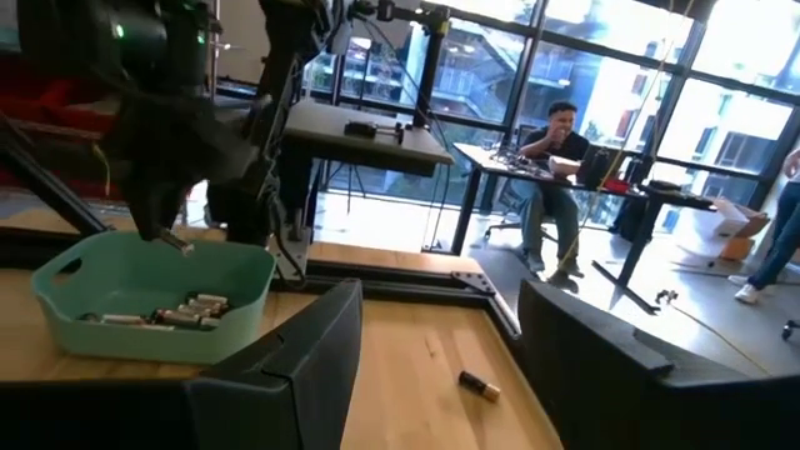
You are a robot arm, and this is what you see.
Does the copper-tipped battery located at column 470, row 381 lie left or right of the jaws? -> Right for the copper-tipped battery located at column 470, row 381.
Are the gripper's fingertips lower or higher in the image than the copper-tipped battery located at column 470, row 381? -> In the image, the gripper's fingertips appear higher than the copper-tipped battery located at column 470, row 381.
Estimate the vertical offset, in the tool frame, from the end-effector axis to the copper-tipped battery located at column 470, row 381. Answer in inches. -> Shift 10.7 inches down.
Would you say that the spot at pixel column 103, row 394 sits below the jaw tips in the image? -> Yes.
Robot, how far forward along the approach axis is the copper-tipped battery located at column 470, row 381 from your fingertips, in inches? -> About 10.6 inches along the axis.
